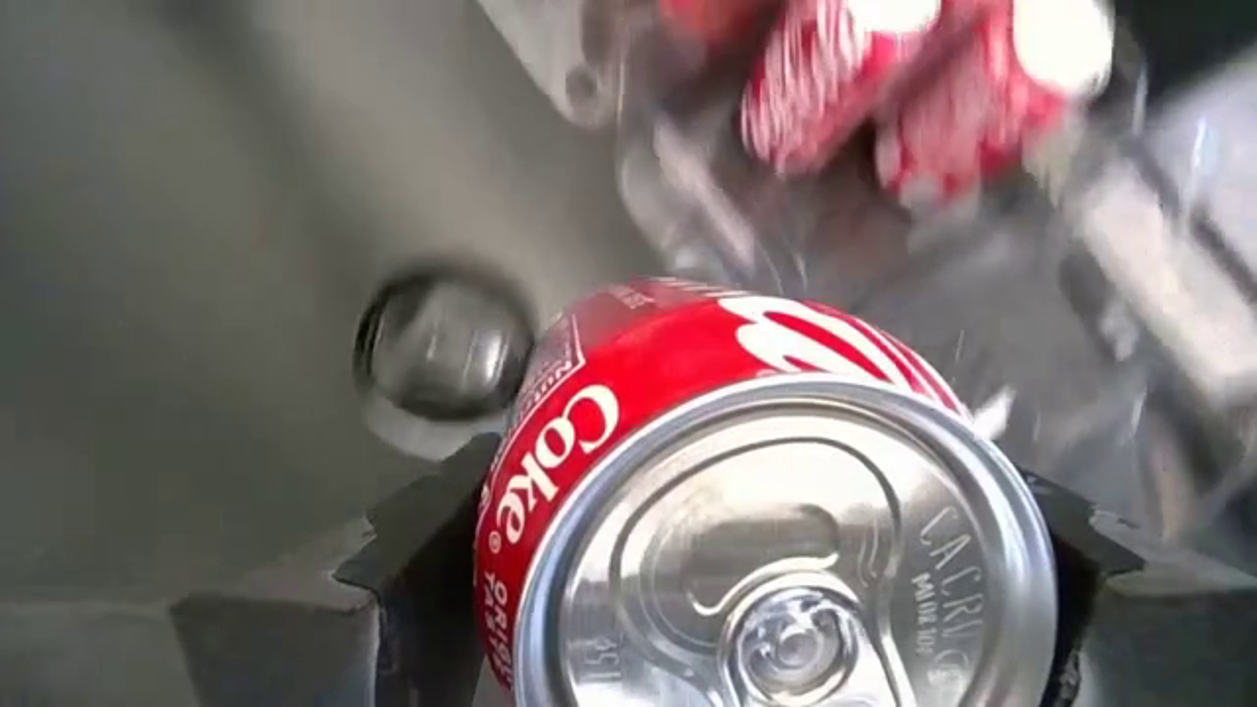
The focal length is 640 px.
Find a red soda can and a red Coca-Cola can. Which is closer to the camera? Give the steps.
Red soda can: at (845, 42), depth ≈ 30.6 cm
Red Coca-Cola can: at (761, 533), depth ≈ 6.7 cm
Compare the depths: 6.7 < 30.6
Closer to the camera: red Coca-Cola can
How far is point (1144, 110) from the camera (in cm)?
47.7
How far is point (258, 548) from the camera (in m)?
0.307
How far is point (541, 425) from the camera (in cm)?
7.4
